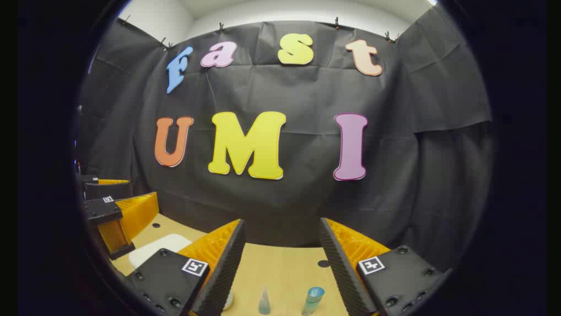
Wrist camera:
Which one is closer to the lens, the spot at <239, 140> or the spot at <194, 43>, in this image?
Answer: spot at <239, 140>
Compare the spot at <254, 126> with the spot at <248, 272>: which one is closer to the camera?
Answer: spot at <248, 272>
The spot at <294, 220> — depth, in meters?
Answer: 0.805
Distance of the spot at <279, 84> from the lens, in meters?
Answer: 0.863
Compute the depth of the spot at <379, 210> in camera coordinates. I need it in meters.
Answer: 0.787
